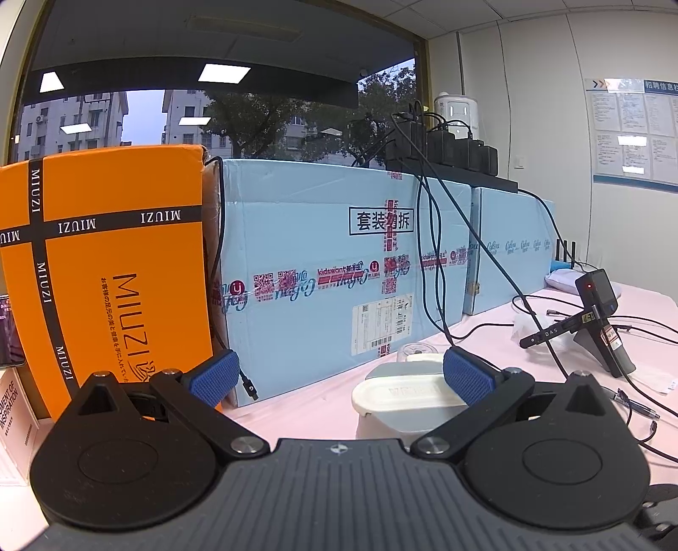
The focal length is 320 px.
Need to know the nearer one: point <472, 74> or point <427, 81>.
Of point <472, 74> and point <427, 81>, the camera is closer to point <472, 74>.
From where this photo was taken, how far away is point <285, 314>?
The estimated depth of point <285, 314> from the camera is 37.9cm.
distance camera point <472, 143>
Point <472, 143> appears at a camera distance of 59.8cm.
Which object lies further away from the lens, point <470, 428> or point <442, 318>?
Looking at point <470, 428> and point <442, 318>, the one further back is point <442, 318>.
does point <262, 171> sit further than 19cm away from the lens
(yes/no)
Yes.
